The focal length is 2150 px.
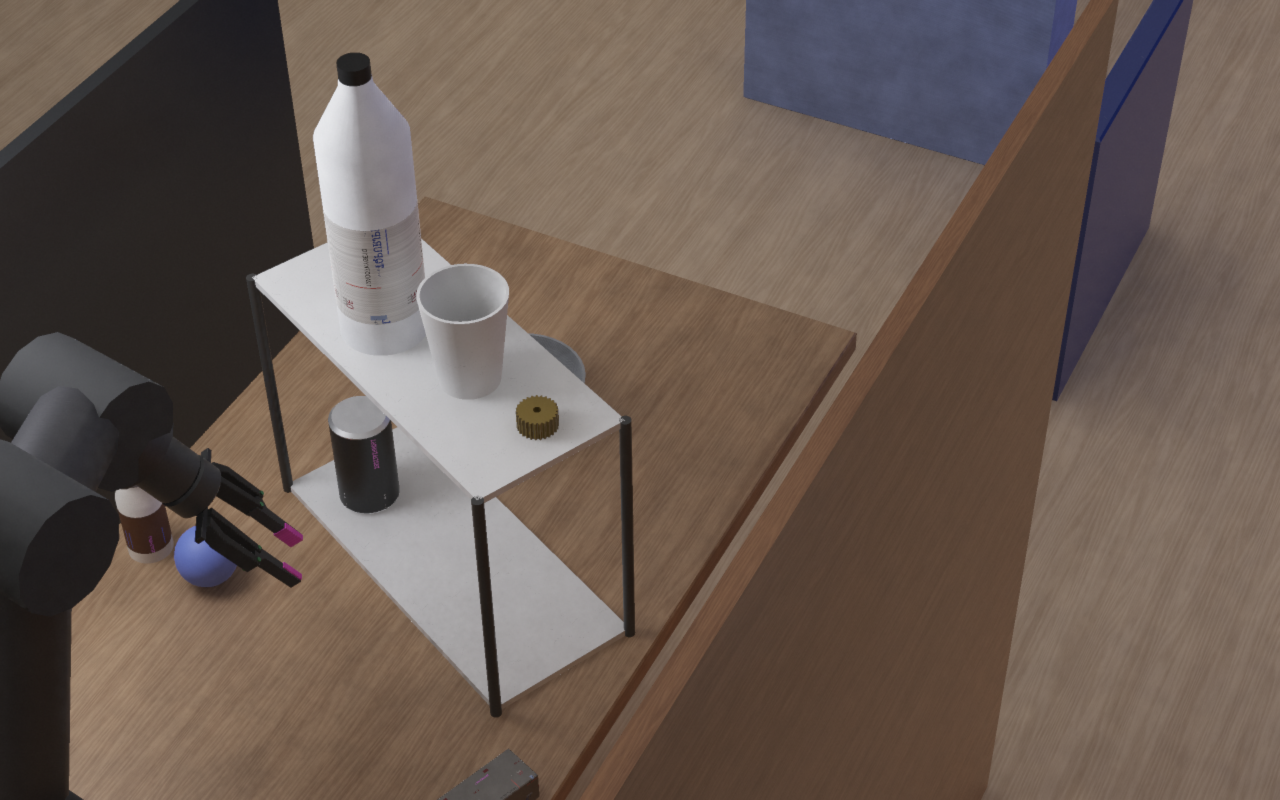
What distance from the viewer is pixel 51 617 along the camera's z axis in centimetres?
175.6

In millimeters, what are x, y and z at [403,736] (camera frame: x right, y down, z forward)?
(-234, 333, 2135)

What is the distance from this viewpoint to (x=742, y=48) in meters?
4.35

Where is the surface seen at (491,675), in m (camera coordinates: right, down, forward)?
(-0.145, 0.269, 2.106)

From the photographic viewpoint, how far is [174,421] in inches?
108.95

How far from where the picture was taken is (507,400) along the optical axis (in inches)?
80.36

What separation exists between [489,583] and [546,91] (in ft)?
7.74

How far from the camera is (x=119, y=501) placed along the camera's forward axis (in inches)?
88.75

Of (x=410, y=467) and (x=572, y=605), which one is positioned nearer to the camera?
(x=572, y=605)

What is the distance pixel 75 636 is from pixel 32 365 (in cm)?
42.7

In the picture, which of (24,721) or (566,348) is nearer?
(24,721)

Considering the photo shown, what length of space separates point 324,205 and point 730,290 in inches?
73.31

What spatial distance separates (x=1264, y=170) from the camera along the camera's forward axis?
4.04m

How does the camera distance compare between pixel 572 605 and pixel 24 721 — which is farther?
pixel 572 605

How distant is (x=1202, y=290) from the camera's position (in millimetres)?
3787

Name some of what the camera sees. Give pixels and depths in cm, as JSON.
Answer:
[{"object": "can", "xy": [363, 455], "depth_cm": 228.0}, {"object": "cup", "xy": [465, 327], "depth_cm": 196.4}]

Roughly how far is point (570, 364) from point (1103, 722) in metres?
1.10

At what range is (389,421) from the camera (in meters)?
2.28
